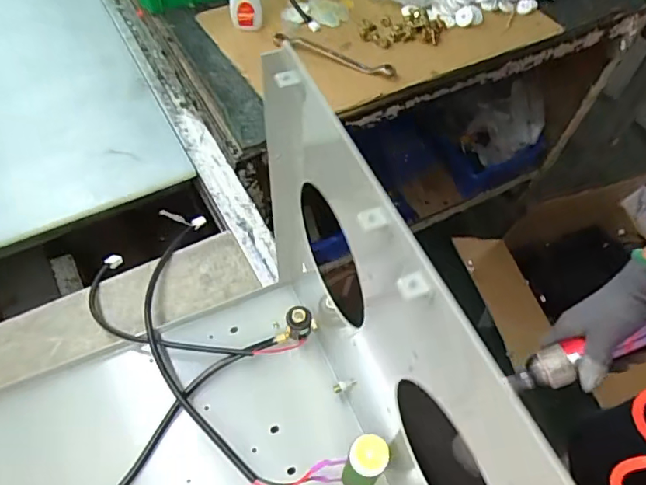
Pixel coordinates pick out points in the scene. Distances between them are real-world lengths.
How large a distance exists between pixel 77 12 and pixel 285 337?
0.676 m

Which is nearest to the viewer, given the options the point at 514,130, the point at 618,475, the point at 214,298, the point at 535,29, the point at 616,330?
the point at 618,475

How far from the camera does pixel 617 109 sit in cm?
106.1

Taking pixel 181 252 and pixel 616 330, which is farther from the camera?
pixel 181 252

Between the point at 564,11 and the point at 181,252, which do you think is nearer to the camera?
the point at 181,252

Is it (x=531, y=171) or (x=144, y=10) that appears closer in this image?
(x=144, y=10)

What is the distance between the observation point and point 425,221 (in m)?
1.117

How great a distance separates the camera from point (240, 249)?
60.7 cm

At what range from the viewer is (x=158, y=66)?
77.9cm

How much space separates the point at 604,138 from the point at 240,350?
0.983 m

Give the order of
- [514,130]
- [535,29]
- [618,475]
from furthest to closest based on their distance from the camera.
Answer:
[514,130] > [535,29] > [618,475]

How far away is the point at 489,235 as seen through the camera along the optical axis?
1.232 m

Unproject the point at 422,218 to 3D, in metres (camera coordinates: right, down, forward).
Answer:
(0.217, -0.050, 1.115)

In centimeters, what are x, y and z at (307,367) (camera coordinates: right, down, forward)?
(-1.4, 12.3, 50.4)

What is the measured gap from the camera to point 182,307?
0.564m

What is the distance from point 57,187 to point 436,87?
1.714 ft

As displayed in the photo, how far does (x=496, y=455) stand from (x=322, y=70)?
538 mm

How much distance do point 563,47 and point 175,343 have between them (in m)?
0.756

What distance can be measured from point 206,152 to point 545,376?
48.5 cm

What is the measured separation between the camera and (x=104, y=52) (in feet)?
2.614

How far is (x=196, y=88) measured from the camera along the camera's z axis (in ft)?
2.402

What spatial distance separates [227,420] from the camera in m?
0.473

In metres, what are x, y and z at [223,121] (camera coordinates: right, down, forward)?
(-0.129, -0.157, 0.691)
